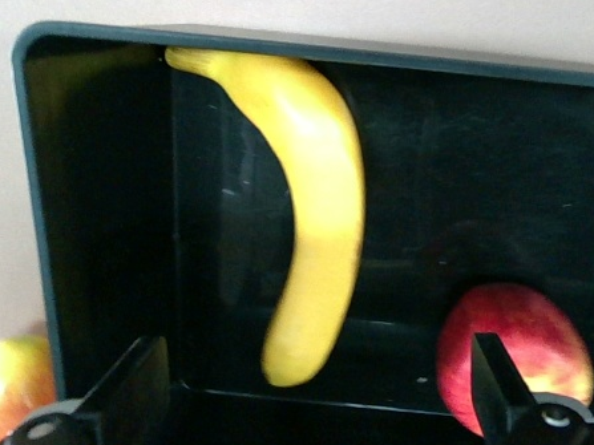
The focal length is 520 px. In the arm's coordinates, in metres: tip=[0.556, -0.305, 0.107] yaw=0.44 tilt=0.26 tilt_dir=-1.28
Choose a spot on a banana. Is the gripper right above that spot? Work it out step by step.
Banana: pixel (316, 207)
Where the gripper would land: (338, 230)
Error right in the picture ≈ -0.009 m
Error up in the picture ≈ 0.011 m
Picture right, in the arm's axes = (cos(yaw), sin(yaw)) = (cos(0.44), sin(0.44)) = (0.905, 0.426)
Picture up, in the arm's axes = (-sin(yaw), cos(yaw)) = (-0.426, 0.905)
Move = error right × picture right + error up × picture up = -0.009 × (0.905, 0.426) + 0.011 × (-0.426, 0.905) = (-0.013, 0.006) m
Goal = tip + move = (0.556, -0.305) + (-0.013, 0.006) = (0.543, -0.299) m
Distance to move = √((-0.013)² + 0.006²) = 0.014 m
Lined up (within 0.02 m)? 0.014 < 0.02, so yes
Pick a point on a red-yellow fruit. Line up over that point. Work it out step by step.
Red-yellow fruit: pixel (4, 391)
Where the gripper would land: (338, 230)
Error right in the picture ≈ -0.180 m
Error up in the picture ≈ -0.094 m
Picture right, in the arm's axes = (cos(yaw), sin(yaw)) = (cos(0.44), sin(0.44)) = (0.905, 0.426)
Picture up, in the arm's axes = (-sin(yaw), cos(yaw)) = (-0.426, 0.905)
Move = error right × picture right + error up × picture up = -0.180 × (0.905, 0.426) + (-0.094) × (-0.426, 0.905) = (-0.123, -0.162) m
Goal = tip + move = (0.556, -0.305) + (-0.123, -0.162) = (0.433, -0.467) m
Distance to move = √((-0.123)² + (-0.162)²) = 0.203 m
Lined up already (within 0.02 m)? 0.203 ≥ 0.02, so no
